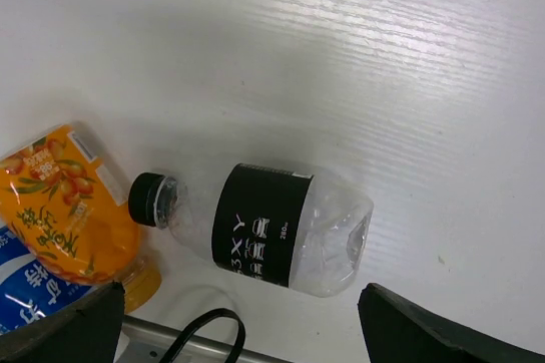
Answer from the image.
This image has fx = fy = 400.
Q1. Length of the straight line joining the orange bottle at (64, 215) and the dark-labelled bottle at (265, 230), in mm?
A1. That's roughly 114 mm.

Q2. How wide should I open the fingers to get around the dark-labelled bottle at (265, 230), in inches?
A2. The dark-labelled bottle at (265, 230): about 2.3 in.

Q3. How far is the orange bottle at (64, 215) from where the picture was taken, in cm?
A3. Somewhere near 21.9 cm.

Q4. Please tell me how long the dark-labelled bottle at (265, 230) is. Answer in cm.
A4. Around 13.5 cm, longest side.

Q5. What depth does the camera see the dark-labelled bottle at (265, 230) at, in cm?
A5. About 19.7 cm.

